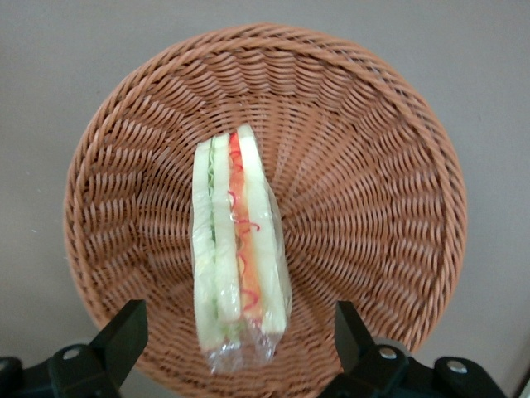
Q: I need to know whether the sandwich at pixel (238, 252) is less than 1 cm from the hand's fingertips.
A: no
Q: Tell me how much farther the gripper must advance to line up with the basket at pixel (373, 208).
A: The approach-axis offset between the TCP and the basket at pixel (373, 208) is 11.3 cm.
Q: Check whether the basket at pixel (373, 208) lies right of the TCP.
A: yes
